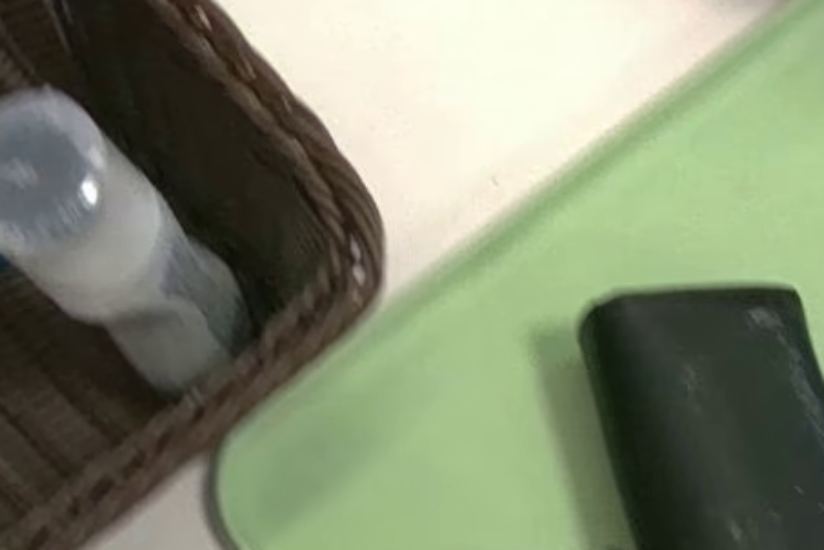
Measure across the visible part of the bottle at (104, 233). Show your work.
Physical size: about 3.9 cm
Endpoints: (45, 293), (153, 185)
Size in pixels = sqrt((153 - 45)^2 + (293 - 185)^2) = 153 px
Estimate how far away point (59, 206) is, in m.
0.273
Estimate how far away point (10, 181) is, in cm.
27.4
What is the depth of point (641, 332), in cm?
37.1
